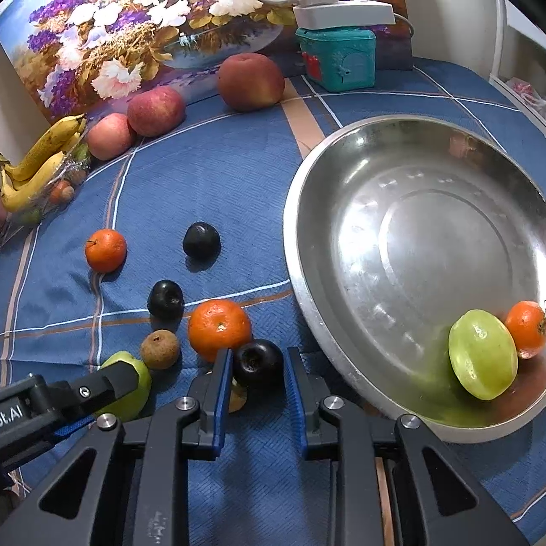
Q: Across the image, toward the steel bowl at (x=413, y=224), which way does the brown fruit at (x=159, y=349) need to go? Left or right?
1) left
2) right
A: 2
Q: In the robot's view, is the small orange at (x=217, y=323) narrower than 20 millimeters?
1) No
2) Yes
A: 1
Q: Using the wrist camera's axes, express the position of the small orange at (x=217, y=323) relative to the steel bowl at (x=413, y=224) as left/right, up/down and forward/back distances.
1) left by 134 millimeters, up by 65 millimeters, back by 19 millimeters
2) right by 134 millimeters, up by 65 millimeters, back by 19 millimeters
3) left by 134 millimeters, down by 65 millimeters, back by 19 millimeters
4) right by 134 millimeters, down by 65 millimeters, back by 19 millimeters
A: 3
